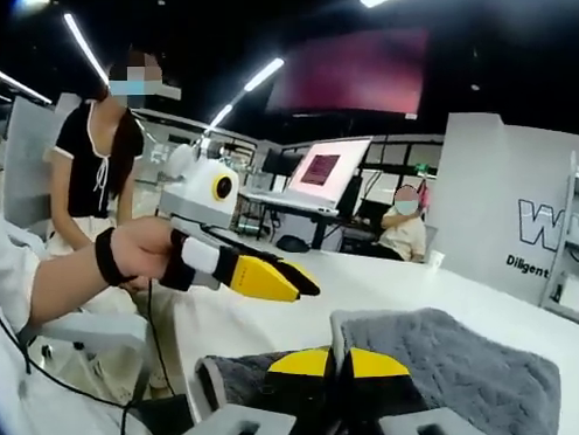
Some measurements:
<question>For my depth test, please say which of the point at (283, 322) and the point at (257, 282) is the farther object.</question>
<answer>The point at (283, 322)</answer>
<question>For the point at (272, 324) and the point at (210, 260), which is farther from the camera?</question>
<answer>The point at (272, 324)</answer>
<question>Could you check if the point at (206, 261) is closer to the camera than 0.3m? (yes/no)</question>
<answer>Yes</answer>
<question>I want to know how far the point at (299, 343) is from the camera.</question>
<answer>0.159m</answer>
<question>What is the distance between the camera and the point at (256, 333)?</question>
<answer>0.156m</answer>
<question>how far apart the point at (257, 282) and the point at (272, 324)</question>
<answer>0.059m</answer>
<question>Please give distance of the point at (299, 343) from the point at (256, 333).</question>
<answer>0.031m</answer>
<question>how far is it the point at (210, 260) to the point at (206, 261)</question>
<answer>0.003m</answer>
